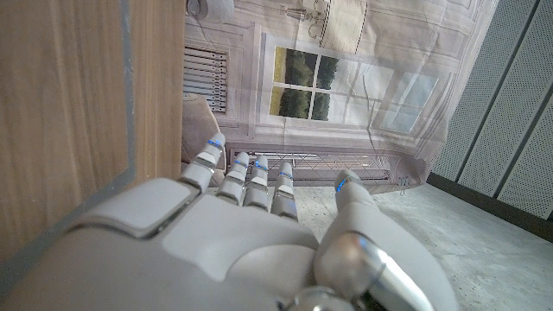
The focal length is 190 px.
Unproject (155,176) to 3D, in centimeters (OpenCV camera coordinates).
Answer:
(-21.1, 2.3, 32.7)

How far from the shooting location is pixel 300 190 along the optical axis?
0.825 m

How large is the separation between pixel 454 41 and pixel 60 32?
79.9 centimetres

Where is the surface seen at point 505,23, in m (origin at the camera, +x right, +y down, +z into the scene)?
(1.250, -0.708, 1.065)

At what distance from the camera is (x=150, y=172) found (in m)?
0.306

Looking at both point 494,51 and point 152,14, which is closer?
point 152,14

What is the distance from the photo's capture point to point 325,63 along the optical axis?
540 mm

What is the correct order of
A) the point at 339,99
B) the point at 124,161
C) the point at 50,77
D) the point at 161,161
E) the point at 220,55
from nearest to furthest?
1. the point at 50,77
2. the point at 124,161
3. the point at 161,161
4. the point at 220,55
5. the point at 339,99

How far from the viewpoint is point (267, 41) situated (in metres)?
0.488

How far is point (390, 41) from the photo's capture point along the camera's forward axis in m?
0.529

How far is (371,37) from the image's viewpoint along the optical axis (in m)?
0.526

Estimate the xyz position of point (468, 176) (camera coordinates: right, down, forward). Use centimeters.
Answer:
(114.0, 8.0, 115.9)

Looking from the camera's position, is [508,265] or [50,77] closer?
[50,77]

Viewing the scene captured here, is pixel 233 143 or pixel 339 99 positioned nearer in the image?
pixel 233 143

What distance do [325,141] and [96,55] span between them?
55.5cm

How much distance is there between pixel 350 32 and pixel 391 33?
11.5 centimetres

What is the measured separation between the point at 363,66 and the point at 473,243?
29.33 inches

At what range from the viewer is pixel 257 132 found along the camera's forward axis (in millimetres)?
555

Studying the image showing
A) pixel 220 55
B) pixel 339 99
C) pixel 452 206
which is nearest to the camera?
pixel 220 55

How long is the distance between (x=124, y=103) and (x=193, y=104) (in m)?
0.284

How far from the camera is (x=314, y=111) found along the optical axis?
585 millimetres

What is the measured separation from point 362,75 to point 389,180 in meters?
0.400

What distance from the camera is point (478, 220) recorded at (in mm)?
936
